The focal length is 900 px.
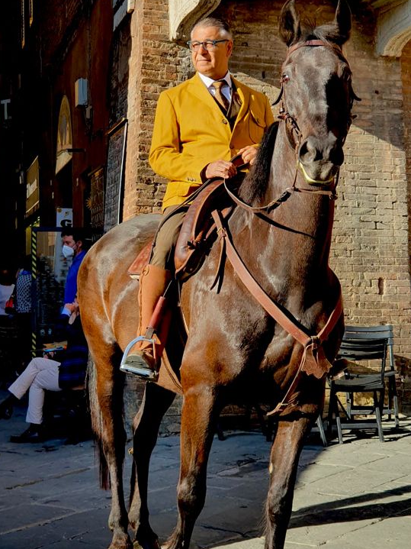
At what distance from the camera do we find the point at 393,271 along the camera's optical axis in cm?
1057

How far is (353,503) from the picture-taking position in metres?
6.47

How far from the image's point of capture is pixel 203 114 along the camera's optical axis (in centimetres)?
508

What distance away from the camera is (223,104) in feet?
16.9

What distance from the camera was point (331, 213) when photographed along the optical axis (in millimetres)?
4053

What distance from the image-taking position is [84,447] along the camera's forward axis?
9033mm

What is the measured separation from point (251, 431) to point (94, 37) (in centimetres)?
624

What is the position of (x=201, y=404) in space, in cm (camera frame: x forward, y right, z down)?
(425, -2, 61)

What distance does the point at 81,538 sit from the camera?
5.58m

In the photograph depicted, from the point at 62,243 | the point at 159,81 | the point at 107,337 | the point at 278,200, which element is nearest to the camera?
the point at 278,200

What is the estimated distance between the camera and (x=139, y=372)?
4.77 m

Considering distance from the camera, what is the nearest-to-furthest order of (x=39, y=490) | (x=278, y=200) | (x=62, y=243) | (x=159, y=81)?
(x=278, y=200) < (x=39, y=490) < (x=159, y=81) < (x=62, y=243)

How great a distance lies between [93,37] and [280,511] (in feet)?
32.2

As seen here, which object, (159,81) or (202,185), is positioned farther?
(159,81)

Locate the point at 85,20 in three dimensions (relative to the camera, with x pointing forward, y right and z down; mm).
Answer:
(13441, -1814, -3839)

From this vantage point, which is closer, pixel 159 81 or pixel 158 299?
pixel 158 299

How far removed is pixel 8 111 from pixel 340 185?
46.5 ft

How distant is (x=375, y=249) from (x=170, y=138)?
5868 mm

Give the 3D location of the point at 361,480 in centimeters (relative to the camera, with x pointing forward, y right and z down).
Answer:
(725, 124, 164)

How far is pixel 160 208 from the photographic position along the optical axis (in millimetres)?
9815

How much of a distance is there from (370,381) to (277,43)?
3959 millimetres

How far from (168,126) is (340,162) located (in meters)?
1.62

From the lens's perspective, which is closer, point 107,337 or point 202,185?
point 202,185
